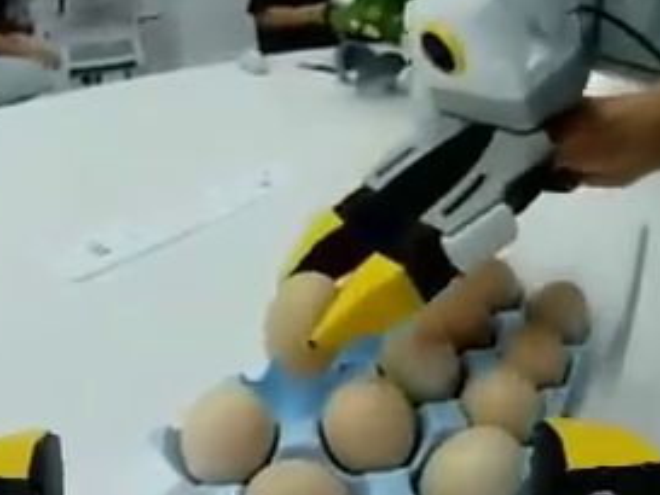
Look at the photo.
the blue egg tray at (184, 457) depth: 20.3 centimetres.
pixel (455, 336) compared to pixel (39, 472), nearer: Pixel (39, 472).
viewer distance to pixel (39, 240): 39.8 centimetres.
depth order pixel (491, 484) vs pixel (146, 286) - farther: Pixel (146, 286).
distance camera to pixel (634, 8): 392.6 centimetres.
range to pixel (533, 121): 20.8 centimetres.
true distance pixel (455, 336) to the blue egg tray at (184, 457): 15.0 centimetres.
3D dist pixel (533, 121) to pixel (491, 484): 15.3 centimetres.
